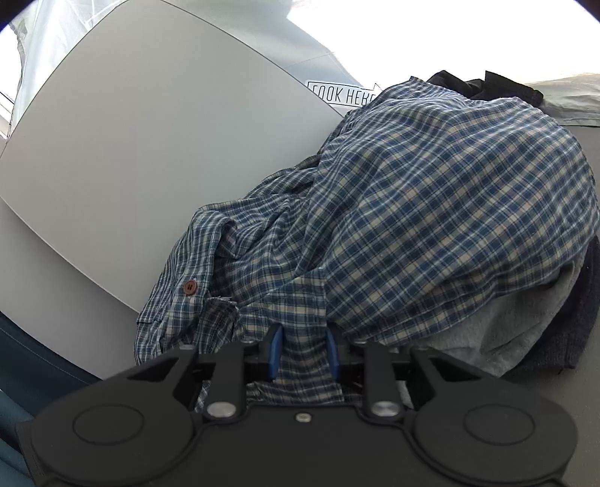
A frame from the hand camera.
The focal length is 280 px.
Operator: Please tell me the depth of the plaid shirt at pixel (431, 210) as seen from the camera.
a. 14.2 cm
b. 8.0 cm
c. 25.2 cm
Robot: a
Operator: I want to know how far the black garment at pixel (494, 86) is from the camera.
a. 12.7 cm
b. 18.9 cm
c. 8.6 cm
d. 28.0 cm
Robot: d
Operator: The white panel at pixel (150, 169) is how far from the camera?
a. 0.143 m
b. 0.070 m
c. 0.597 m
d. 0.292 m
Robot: d
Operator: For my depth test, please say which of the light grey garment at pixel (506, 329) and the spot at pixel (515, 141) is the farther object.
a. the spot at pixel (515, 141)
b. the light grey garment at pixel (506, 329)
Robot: b
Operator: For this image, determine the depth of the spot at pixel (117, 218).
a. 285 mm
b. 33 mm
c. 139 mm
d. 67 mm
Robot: a
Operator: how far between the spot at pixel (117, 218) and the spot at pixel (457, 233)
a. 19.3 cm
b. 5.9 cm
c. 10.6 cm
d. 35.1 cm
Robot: d
